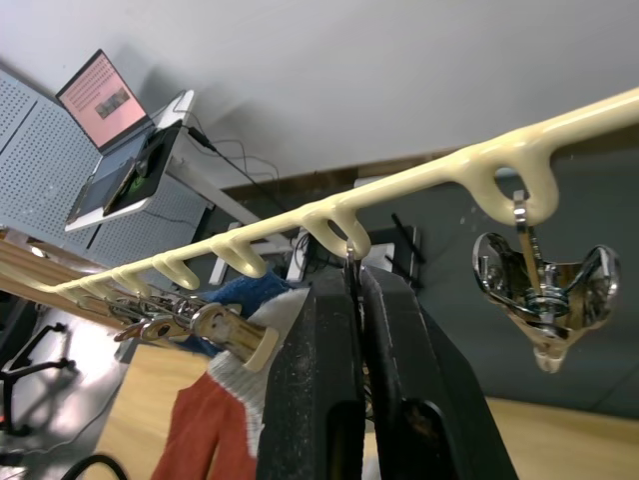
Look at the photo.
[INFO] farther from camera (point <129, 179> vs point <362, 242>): point <129, 179>
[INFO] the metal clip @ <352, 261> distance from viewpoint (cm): 9
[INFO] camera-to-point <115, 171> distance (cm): 111
